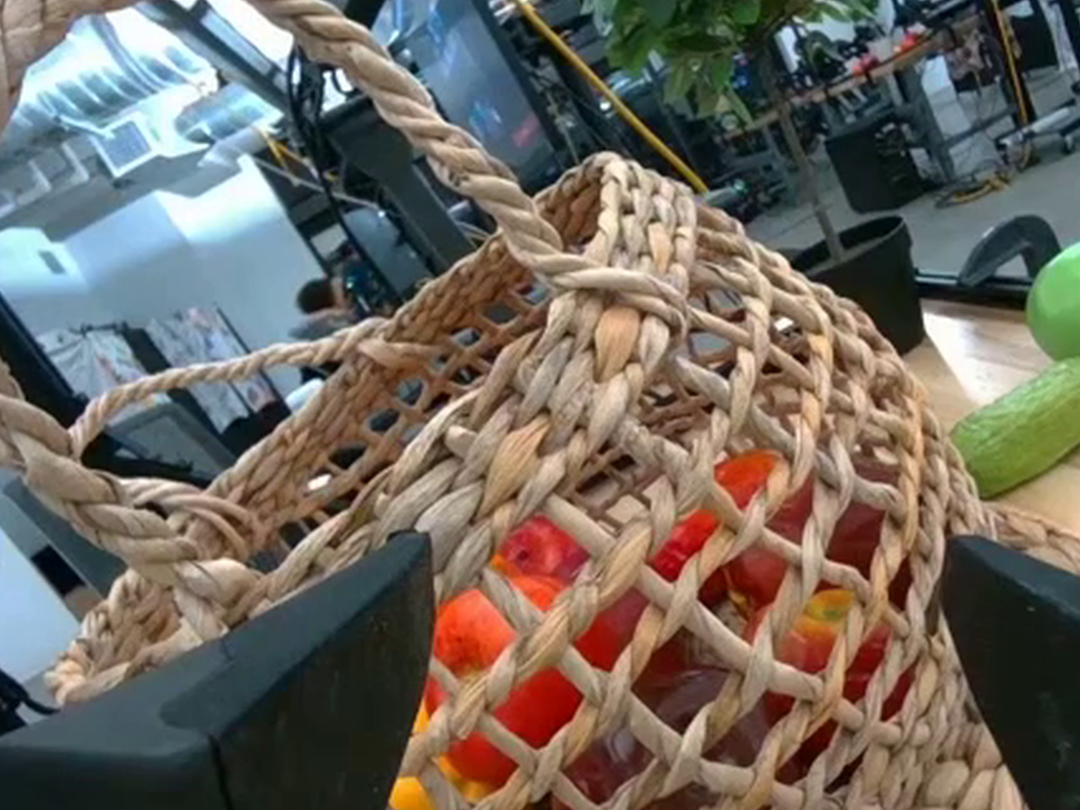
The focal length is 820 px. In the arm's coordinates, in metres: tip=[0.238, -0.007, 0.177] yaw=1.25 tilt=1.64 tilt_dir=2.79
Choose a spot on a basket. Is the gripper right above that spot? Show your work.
Basket: at (622, 352)
Going straight down, the gripper lands: below the image
Gap right in the image ≈ -0.005 m
Gap up in the image ≈ 0.089 m
Image right, in the arm's axes = (cos(yaw), sin(yaw)) = (cos(1.25), sin(1.25)) = (0.315, 0.949)
Image up, in the arm's axes = (-sin(yaw), cos(yaw)) = (-0.949, 0.315)
Move = gap right × image right + gap up × image up = -0.005 × (0.315, 0.949) + 0.089 × (-0.949, 0.315) = (-0.086, 0.023) m
Target = tip + move = (0.238, -0.007) + (-0.086, 0.023) = (0.152, 0.016) m
Distance to move = √((-0.086)² + 0.023²) = 0.089 m
Lined up (within 0.02 m)? 0.089 ≥ 0.02, so no
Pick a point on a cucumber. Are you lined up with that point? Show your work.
Cucumber: at (1020, 432)
Going straight down, the gripper lands: below the image
Gap right in the image ≈ 0.143 m
Gap up in the image ≈ 0.318 m
Image right, in the arm's axes = (cos(yaw), sin(yaw)) = (cos(1.25), sin(1.25)) = (0.315, 0.949)
Image up, in the arm's axes = (-sin(yaw), cos(yaw)) = (-0.949, 0.315)
Move = gap right × image right + gap up × image up = 0.143 × (0.315, 0.949) + 0.318 × (-0.949, 0.315) = (-0.257, 0.236) m
Target = tip + move = (0.238, -0.007) + (-0.257, 0.236) = (-0.019, 0.229) m
Distance to move = √((-0.257)² + 0.236²) = 0.349 m
Lined up (within 0.02 m)? 0.349 ≥ 0.02, so no
